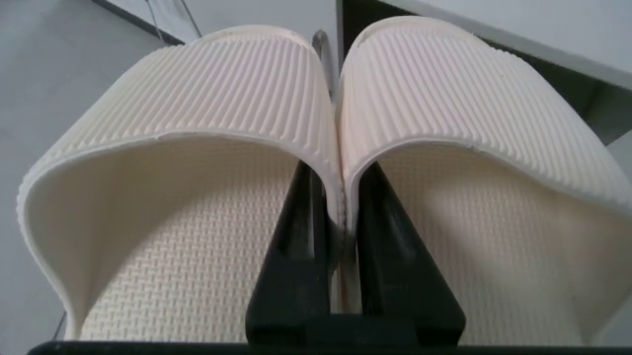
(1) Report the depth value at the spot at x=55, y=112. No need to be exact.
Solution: 1.44 m.
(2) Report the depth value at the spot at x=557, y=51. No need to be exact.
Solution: 0.26 m.
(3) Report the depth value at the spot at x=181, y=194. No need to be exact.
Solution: 0.17 m.
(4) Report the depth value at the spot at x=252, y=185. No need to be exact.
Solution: 0.18 m.
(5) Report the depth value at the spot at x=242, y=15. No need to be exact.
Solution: 0.88 m.
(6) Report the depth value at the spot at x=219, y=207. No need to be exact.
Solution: 0.18 m.
